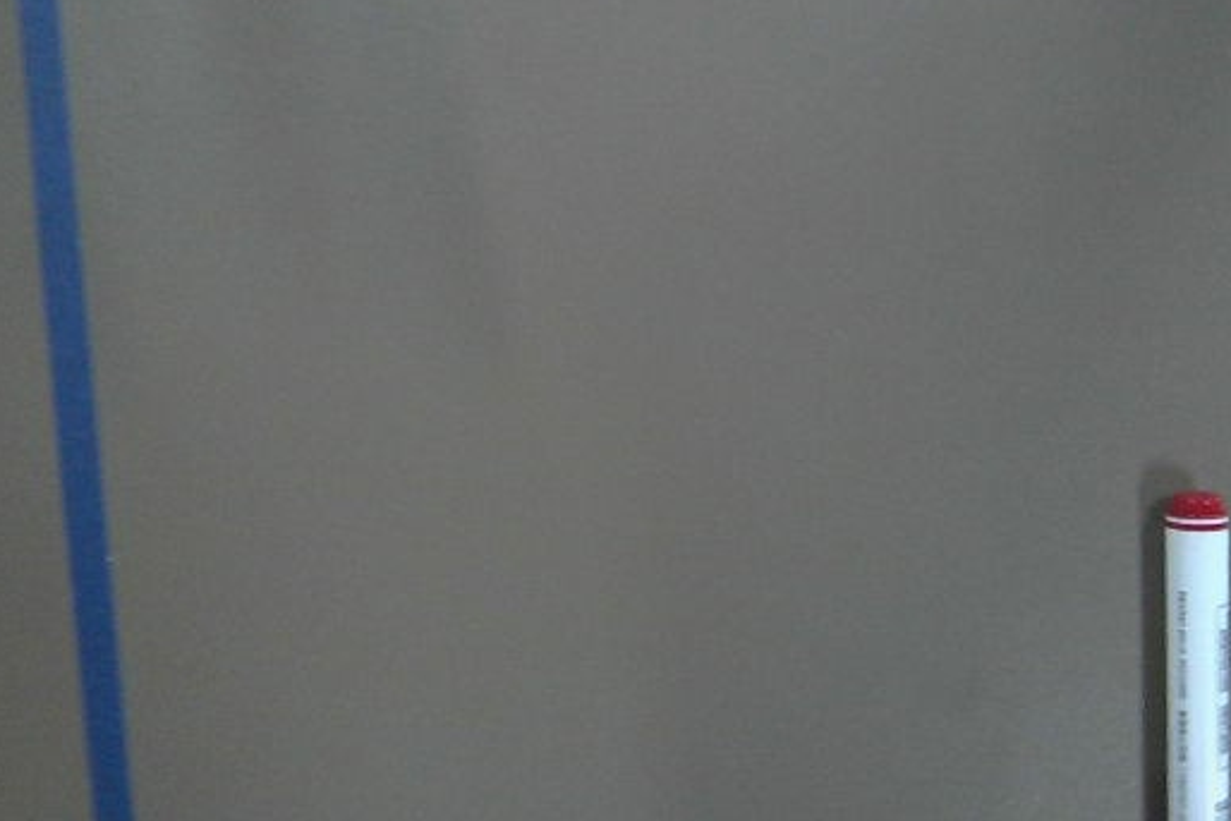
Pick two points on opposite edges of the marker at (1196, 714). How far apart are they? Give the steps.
Actual size ≈ 1.6 cm
Edges: (1169, 714), (1229, 714)
Size in the image = 1229 − 1169 = 60 px
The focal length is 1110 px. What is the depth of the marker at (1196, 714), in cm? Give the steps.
Distance from the camera = focal length × actual size ÷ size in the image = 1110 × 1.6 ÷ 60 = 29.6 cm
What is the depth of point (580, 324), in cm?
28.6
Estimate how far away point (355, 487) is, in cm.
28.3
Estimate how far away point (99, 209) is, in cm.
27.3
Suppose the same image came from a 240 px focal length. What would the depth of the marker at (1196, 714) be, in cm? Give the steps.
Distance from the camera = focal length × actual size ÷ size in the image = 240 × 1.6 ÷ 60 = 6.4 cm
